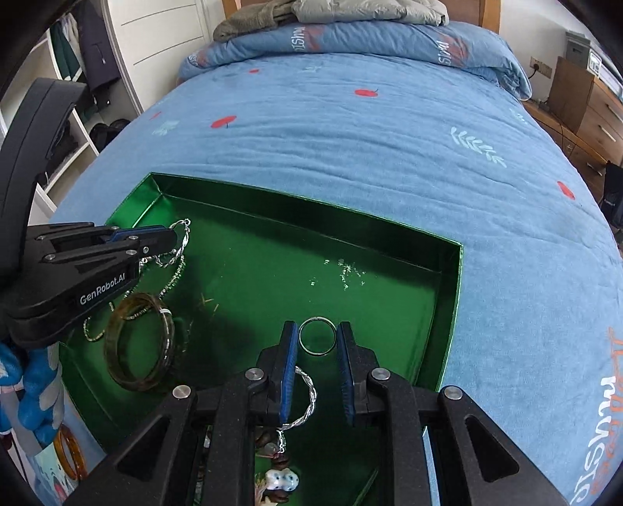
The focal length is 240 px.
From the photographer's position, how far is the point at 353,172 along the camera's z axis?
0.223m

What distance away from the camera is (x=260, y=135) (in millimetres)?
276

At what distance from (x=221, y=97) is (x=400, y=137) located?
1.372 ft

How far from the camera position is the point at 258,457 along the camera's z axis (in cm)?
9.8

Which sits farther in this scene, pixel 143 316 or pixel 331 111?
pixel 331 111

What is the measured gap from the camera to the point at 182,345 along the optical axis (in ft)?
0.457

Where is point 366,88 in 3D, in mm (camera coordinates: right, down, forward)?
(96, -344, 366)

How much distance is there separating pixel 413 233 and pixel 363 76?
1.659 feet

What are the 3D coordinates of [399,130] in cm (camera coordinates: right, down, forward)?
(10.8, -17.8, 26.6)

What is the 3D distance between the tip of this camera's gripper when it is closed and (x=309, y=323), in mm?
16

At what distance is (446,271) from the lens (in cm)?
13.8

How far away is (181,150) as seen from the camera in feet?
0.942

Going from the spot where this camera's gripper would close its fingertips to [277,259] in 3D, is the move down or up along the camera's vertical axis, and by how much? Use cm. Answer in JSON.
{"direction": "up", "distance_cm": 4.1}

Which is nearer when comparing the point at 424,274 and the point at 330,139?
the point at 424,274

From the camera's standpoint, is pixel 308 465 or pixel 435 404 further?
pixel 308 465

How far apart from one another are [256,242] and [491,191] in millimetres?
246

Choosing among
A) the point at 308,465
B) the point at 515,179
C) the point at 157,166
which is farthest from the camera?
the point at 157,166

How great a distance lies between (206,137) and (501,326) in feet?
1.356

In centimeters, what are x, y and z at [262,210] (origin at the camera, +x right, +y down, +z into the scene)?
(-4.3, -4.3, 18.0)

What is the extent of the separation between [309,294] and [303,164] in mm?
147

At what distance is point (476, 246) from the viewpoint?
16.7 cm

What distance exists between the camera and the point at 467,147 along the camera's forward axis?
0.249 m

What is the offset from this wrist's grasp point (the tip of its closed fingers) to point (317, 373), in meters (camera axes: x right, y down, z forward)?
(-0.001, 0.025, -0.002)

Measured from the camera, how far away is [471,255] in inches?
6.41

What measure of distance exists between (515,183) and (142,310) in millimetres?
415

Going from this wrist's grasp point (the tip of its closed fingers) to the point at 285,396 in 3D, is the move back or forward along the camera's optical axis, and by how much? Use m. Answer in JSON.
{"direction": "back", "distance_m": 0.057}

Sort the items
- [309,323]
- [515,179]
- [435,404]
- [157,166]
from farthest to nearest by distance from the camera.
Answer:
[157,166], [515,179], [309,323], [435,404]
